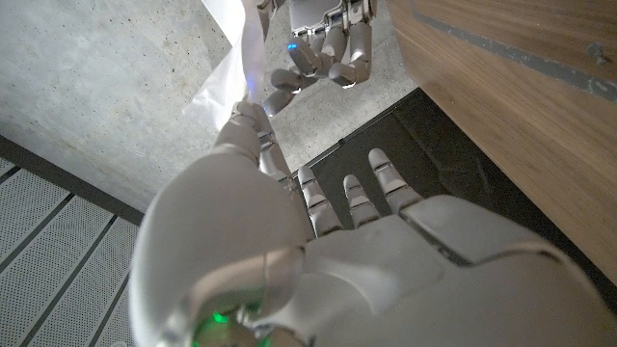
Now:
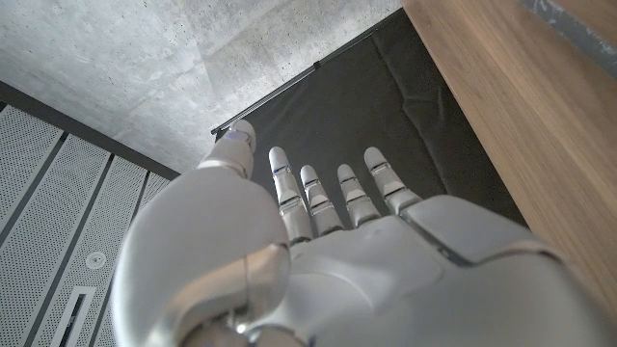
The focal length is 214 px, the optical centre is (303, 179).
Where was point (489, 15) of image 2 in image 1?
[526, 94]
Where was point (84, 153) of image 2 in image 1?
[126, 234]
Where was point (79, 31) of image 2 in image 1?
[142, 133]
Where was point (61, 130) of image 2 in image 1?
[112, 214]
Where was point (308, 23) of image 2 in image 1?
[331, 108]
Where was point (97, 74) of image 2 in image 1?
[150, 165]
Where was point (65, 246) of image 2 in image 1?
[90, 334]
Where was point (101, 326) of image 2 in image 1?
out of view
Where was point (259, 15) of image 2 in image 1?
[288, 107]
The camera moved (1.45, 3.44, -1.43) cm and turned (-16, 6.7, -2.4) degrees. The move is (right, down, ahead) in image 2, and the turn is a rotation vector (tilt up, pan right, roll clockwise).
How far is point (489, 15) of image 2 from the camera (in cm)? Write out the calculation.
In image 1: (526, 94)
Lens distortion: small, but non-square pixels can throw off triangulation
Depth ≈ 29.3 cm
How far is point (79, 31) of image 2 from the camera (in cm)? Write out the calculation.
In image 1: (142, 133)
Lens distortion: small, but non-square pixels can throw off triangulation
Depth ≈ 75.9 cm
